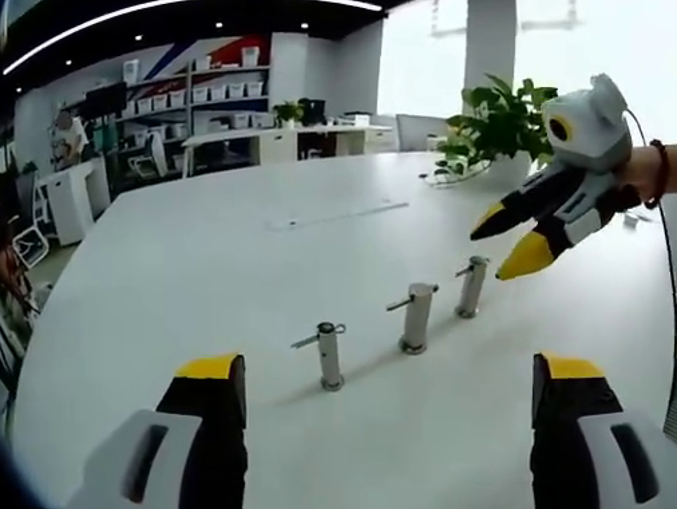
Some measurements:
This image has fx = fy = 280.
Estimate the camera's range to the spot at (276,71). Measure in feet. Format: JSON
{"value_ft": 14.7}
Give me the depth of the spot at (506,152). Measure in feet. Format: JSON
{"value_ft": 2.1}
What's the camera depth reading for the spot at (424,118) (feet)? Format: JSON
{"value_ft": 5.4}
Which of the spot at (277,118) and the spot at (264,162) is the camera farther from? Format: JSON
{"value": "spot at (277,118)"}
